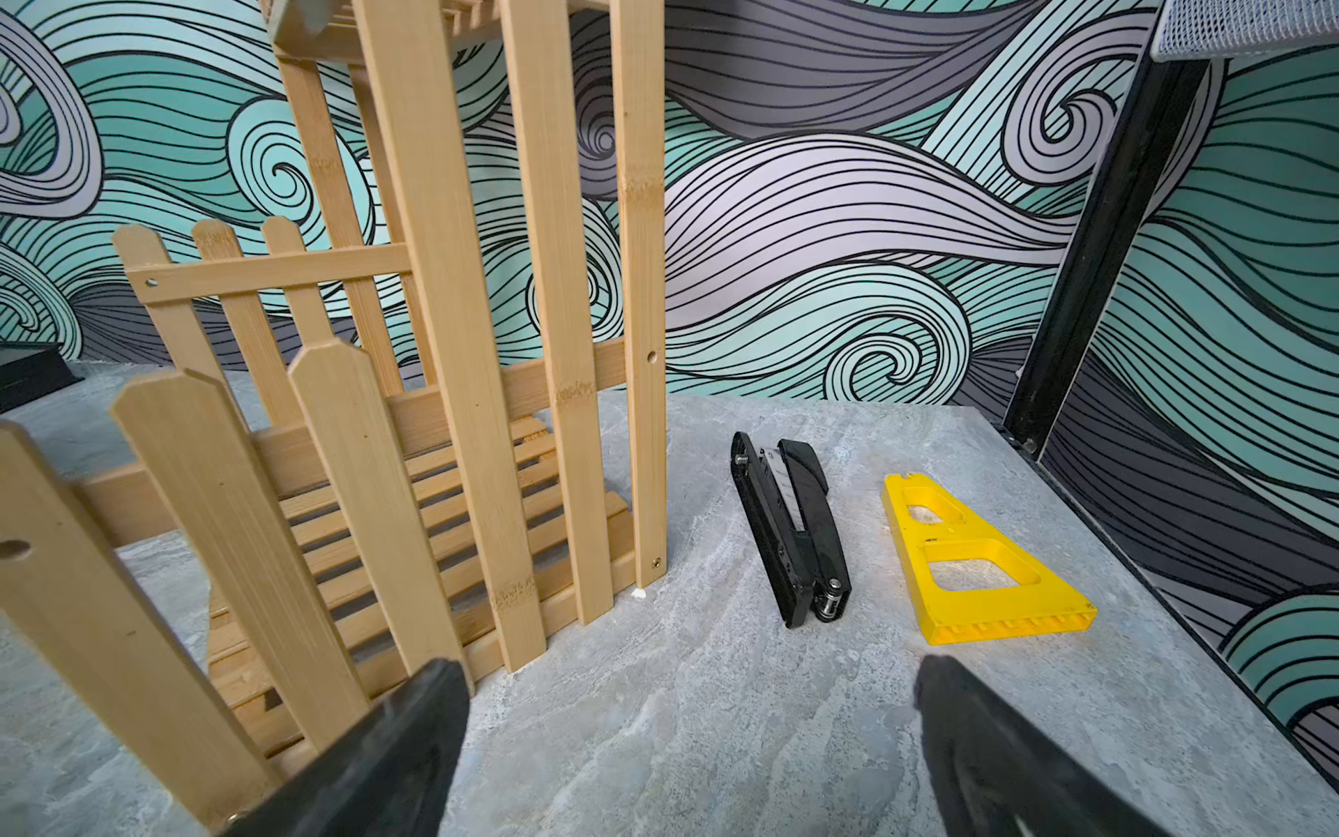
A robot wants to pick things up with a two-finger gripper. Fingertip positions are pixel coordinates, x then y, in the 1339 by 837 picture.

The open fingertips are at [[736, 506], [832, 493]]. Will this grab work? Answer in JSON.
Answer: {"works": true}

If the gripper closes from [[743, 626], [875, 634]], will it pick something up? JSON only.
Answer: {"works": false, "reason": "slips"}

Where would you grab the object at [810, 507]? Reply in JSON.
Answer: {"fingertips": [[738, 525], [845, 523]]}

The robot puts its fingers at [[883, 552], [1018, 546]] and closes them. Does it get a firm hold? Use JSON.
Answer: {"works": true}

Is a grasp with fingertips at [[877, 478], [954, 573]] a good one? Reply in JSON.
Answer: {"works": true}

